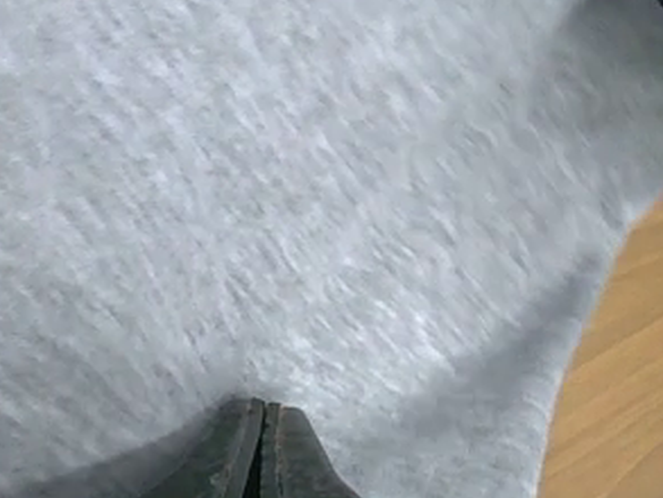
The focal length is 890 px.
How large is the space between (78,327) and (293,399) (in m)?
0.04

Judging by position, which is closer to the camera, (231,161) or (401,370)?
(231,161)

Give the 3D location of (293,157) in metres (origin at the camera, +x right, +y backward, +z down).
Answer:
(-0.006, -0.147, -0.015)

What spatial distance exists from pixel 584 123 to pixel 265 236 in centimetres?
8.9

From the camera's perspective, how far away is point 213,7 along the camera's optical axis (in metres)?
0.14

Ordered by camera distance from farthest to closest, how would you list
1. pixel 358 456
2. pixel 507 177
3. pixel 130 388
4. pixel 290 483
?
1. pixel 507 177
2. pixel 358 456
3. pixel 130 388
4. pixel 290 483

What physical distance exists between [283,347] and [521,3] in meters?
0.09

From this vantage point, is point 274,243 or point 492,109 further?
point 492,109

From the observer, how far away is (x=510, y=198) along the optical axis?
185 millimetres

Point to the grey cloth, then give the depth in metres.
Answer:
[23,107], 0.116 metres

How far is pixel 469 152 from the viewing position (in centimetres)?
17.6

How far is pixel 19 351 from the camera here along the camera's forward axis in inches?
4.62

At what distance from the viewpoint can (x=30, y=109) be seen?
0.384 feet

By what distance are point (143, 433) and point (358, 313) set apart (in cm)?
4.6

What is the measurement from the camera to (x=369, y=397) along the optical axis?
0.16m

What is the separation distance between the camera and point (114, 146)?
12.5 cm

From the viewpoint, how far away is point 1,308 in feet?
0.38

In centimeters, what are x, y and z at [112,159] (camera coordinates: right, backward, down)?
(-3.1, -12.5, -1.2)
